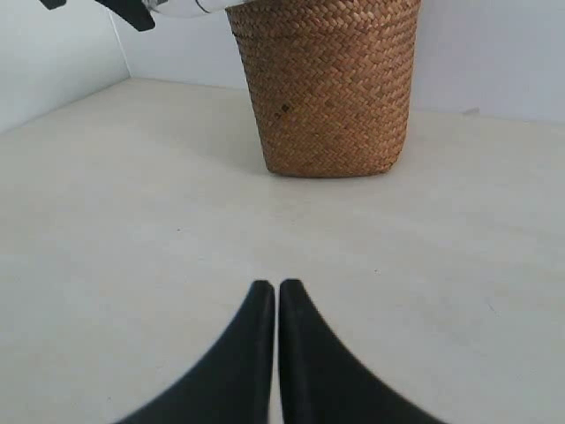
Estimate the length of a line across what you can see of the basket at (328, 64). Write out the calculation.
Actual size ~ 19.3 cm
Edge pixels: (249, 88), (410, 88)
Apparent size = 410 - 249 = 161 px
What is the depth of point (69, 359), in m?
0.38
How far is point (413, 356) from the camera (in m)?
0.33
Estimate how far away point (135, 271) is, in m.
0.46
